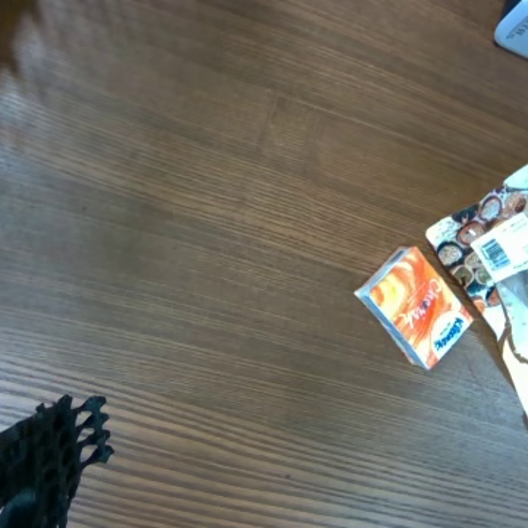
Robot, is the box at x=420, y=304 under 10cm from your finger tips?
a. No
b. Yes
a
